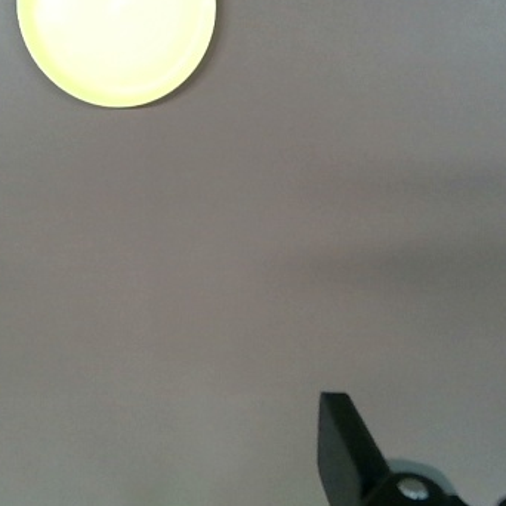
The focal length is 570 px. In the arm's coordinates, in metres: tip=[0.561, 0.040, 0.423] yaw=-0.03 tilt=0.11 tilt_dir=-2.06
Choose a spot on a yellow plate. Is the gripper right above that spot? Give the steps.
Yellow plate: pixel (116, 2)
Where the gripper would land: (200, 165)
Offset right in the picture: about -0.078 m
Offset up in the picture: about 0.158 m
Picture right, in the arm's axes = (cos(yaw), sin(yaw)) = (cos(-0.03), sin(-0.03)) = (1.000, -0.030)
Picture up, in the arm's axes = (-sin(yaw), cos(yaw)) = (0.030, 1.000)
Move = offset right * picture right + offset up * picture up = -0.078 * (1.000, -0.030) + 0.158 * (0.030, 1.000) = (-0.073, 0.160) m
New position = tip + move = (0.561, 0.040) + (-0.073, 0.160) = (0.488, 0.200) m
Length of the move = sqrt((-0.073)^2 + 0.160^2) = 0.176 m
Lined up (within 0.02 m)? 0.176 >= 0.02, so no
